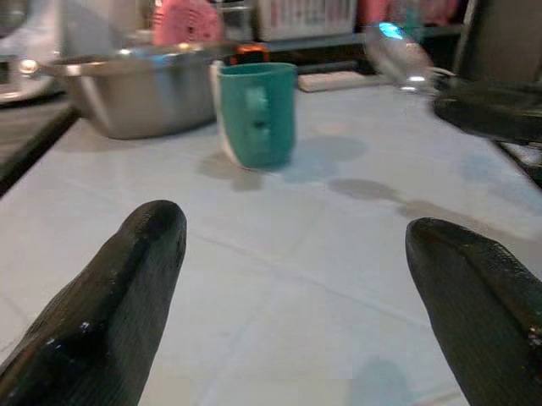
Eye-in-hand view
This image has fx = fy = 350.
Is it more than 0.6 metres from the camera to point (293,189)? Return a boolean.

False

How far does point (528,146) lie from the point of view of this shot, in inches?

It's about 7.1 inches away.

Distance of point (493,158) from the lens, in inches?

13.4 inches, roughly.

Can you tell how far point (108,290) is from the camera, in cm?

It's roughly 6.1 centimetres from the lens.

